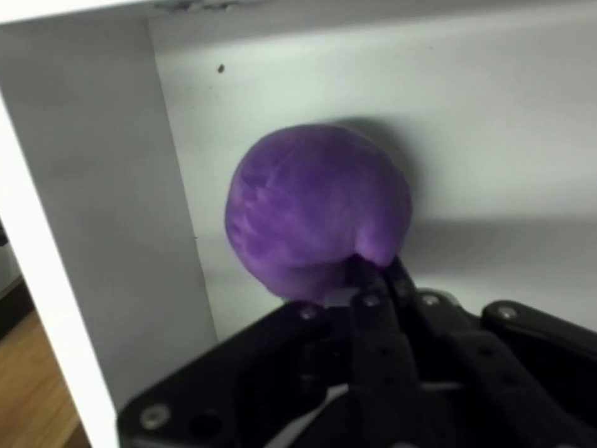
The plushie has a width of 0.062 m.
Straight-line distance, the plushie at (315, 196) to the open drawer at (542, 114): 0.104 m.
